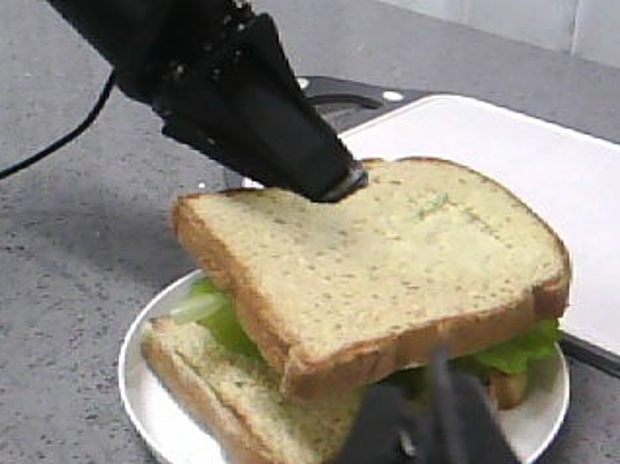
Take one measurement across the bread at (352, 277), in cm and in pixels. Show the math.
Physical span ≈ 13.6 cm
Edges: (234, 300), (558, 239)
Span in the image = √((558 - 234)² + (300 - 239)²) = 330 px
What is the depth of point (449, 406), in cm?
10.4
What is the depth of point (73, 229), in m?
0.513
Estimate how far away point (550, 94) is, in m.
0.770
